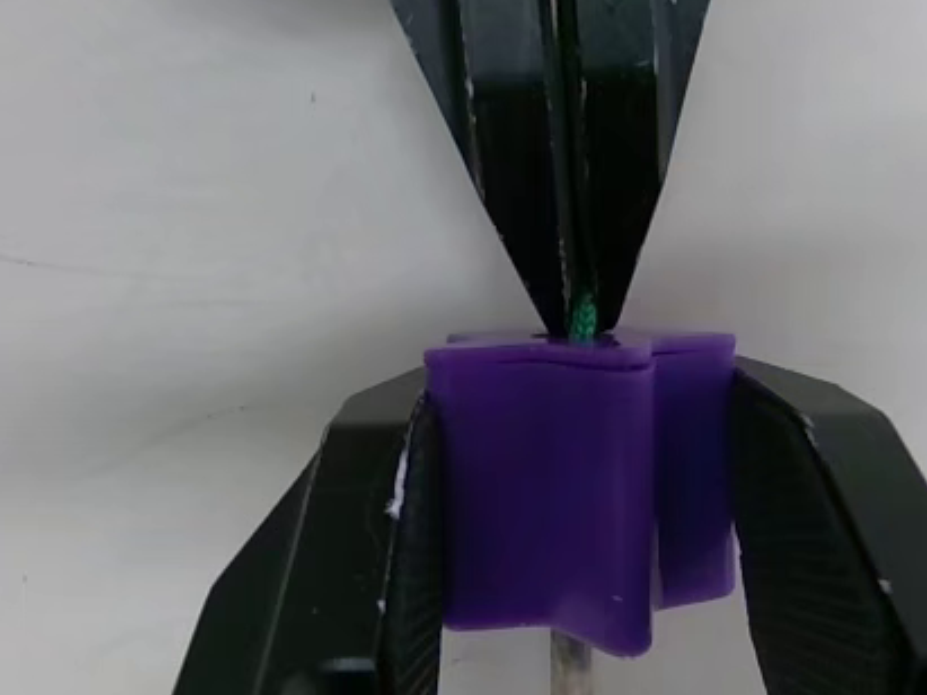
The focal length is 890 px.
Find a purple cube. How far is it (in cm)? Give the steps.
Pixel: (553, 481)
Edges: (580, 344), (580, 639)
Size in pixels = 639 - 344 = 295 px
Real size ≈ 2.9 cm
Depth = focal length × real size / size in pixels = 890 × 2.9 / 295 = 8.7 cm
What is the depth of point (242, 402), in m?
0.105
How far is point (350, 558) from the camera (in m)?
0.064
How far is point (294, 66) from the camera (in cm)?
10.2
